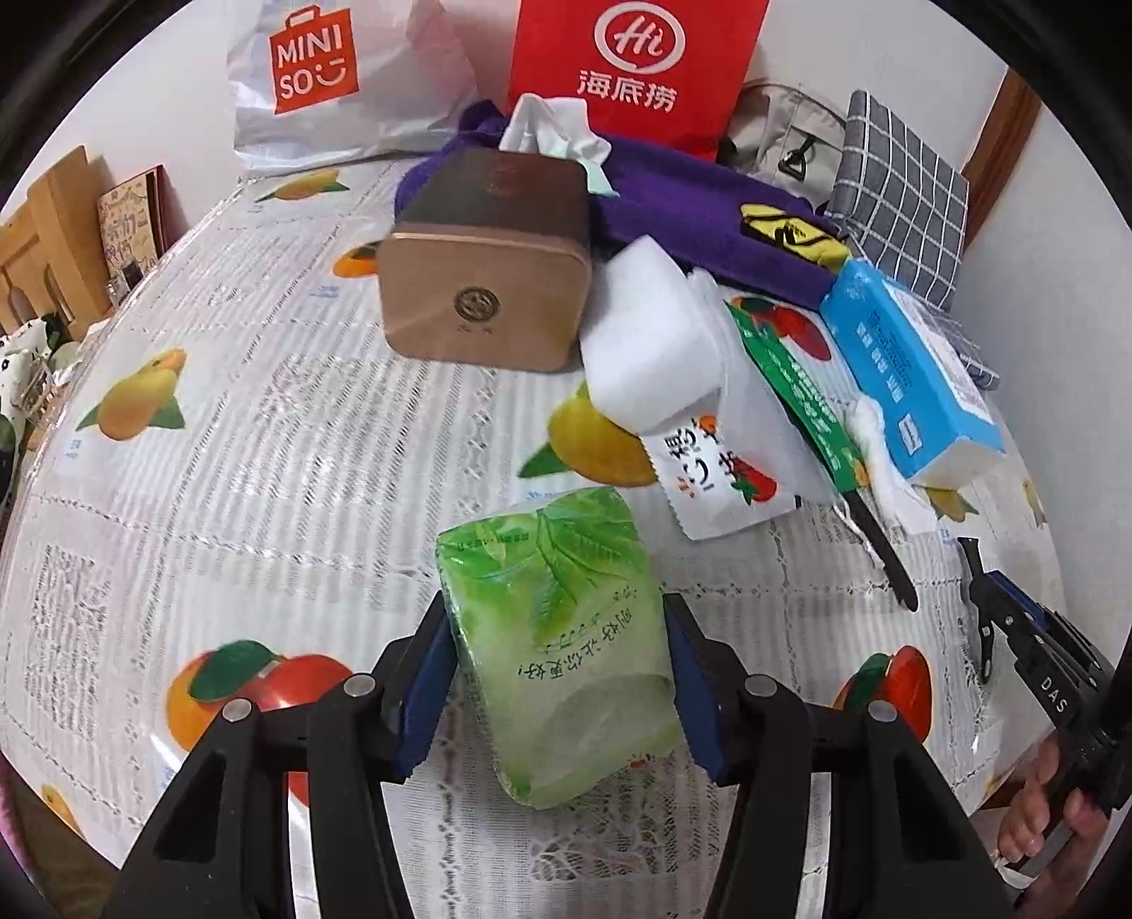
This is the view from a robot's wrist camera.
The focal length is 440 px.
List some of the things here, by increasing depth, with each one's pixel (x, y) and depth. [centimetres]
green plastic packet: [555, 606]; 10.2 cm
brown metal tin box: [489, 264]; 14.0 cm
white snack wrapper: [711, 492]; 16.9 cm
green plastic packet: [840, 457]; 18.4 cm
purple towel: [690, 206]; 31.8 cm

